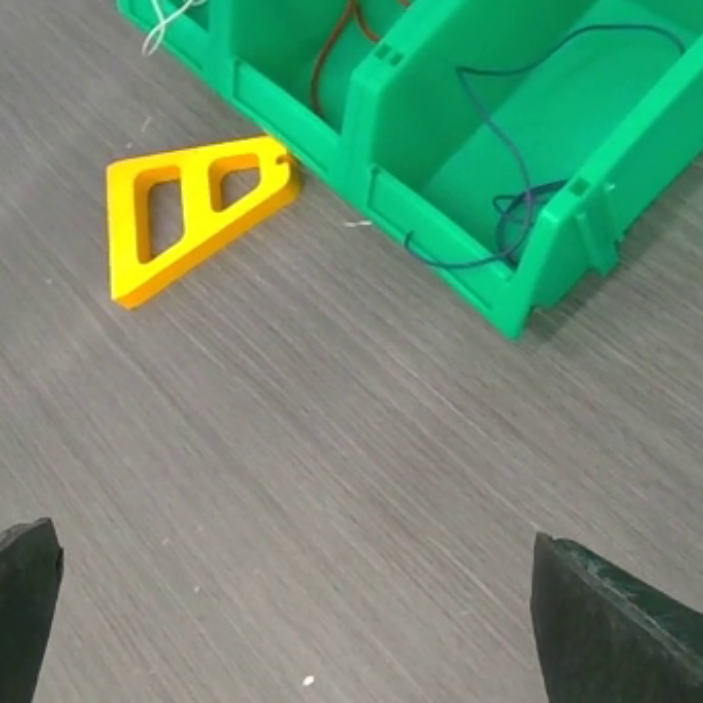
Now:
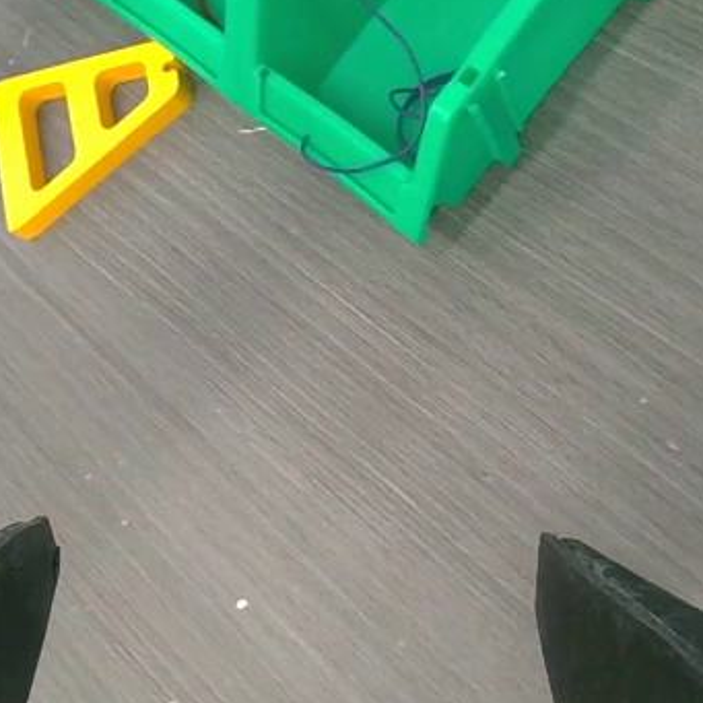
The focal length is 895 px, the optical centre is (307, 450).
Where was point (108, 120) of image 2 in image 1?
[218, 204]
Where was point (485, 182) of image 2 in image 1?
[580, 287]
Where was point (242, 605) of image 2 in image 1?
[309, 681]
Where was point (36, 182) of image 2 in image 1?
[142, 256]
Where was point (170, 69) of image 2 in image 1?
[282, 161]
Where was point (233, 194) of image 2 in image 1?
[332, 282]
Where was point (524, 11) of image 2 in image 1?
[638, 132]
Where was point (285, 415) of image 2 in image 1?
[367, 496]
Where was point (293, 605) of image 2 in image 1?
[361, 686]
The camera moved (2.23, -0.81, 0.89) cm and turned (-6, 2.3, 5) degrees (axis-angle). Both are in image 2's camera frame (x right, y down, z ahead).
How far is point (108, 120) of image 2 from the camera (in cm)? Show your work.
In image 1: (218, 204)
Lens distortion: small
Without the rotation = (218, 204) rotated by (6, -2.3, -5) degrees = (152, 109)
Shift in x = 152 - 108 = 44 px
Pixels from centre = 152 - 307 = -155 px
Depth = (focal length × move right - pixels from centre × move ahead) / shift = (895 × 2.23 - (-155) × 0.89) / 44 = (1995.85 - (-137.95)) / 44 = 2133.8 / 44 = 48.5 cm
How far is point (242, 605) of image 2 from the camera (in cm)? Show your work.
In image 1: (309, 681)
Lens distortion: small
Without the rotation = (309, 681) rotated by (6, -2.3, -5) degrees = (289, 584)
Shift in x = 289 - 242 = 47 px
Pixels from centre = 289 - 307 = -18 px
Depth = (focal length × move right - pixels from centre × move ahead) / shift = (895 × 2.23 - (-18) × 0.89) / 47 = (1995.85 - (-16.02)) / 47 = 2011.87 / 47 = 42.8 cm
